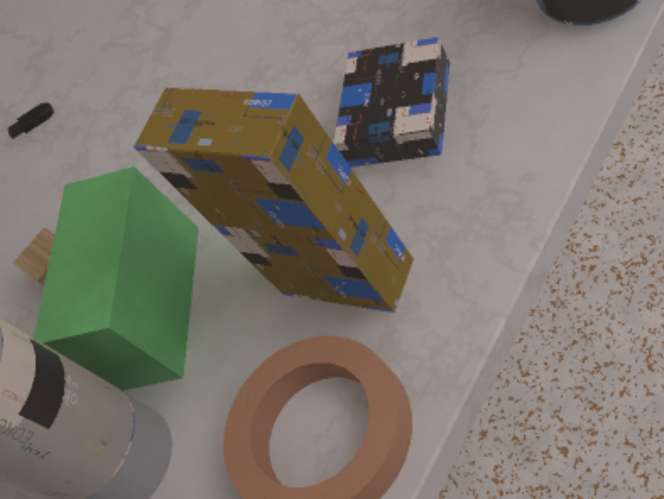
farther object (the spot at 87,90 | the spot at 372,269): spot at 87,90
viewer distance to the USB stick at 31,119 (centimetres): 81.0
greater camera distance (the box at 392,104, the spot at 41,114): spot at 41,114
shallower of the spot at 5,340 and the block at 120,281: spot at 5,340
